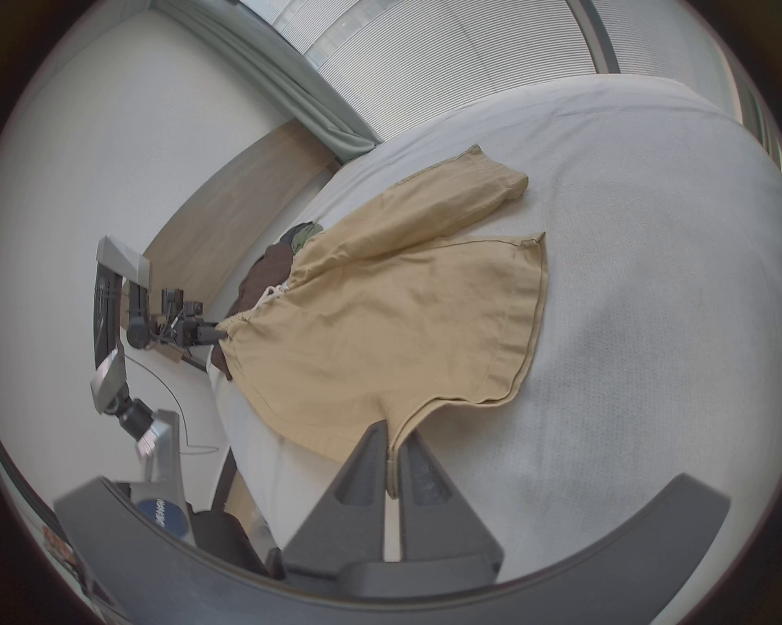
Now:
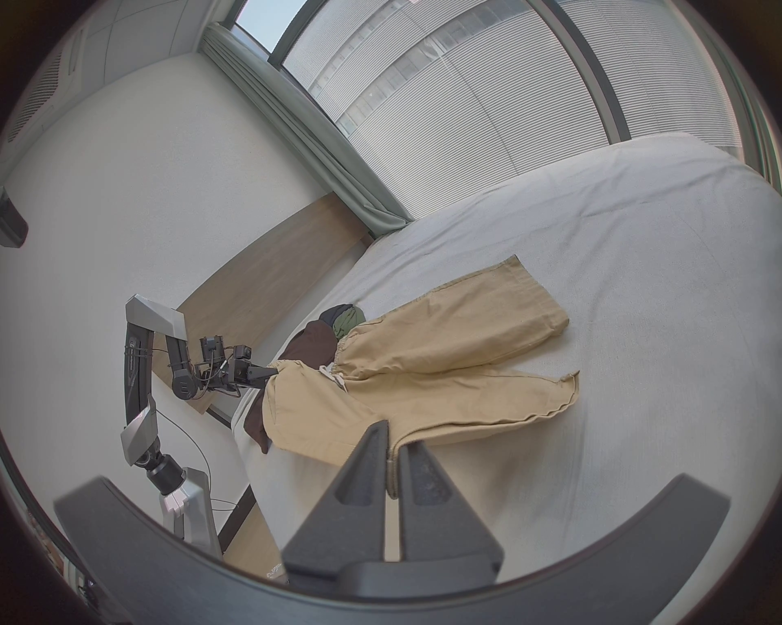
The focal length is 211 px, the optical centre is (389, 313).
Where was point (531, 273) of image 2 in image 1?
[492, 158]
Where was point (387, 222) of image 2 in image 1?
[354, 145]
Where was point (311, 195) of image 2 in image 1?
[271, 123]
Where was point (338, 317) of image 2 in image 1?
[296, 235]
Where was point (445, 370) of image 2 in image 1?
[392, 249]
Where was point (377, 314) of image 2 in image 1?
[334, 222]
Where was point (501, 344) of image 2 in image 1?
[451, 209]
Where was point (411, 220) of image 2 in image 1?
[380, 142]
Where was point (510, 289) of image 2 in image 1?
[468, 170]
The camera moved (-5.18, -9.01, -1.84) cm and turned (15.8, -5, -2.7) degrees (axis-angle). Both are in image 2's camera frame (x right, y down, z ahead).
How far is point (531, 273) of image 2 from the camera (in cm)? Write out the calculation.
Same point in image 1: (492, 158)
Lens distortion: too large to triangulate
Estimated depth ≈ 33.4 cm
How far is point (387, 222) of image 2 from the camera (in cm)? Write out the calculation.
Same point in image 1: (354, 145)
Lens distortion: too large to triangulate
Estimated depth ≈ 131.7 cm
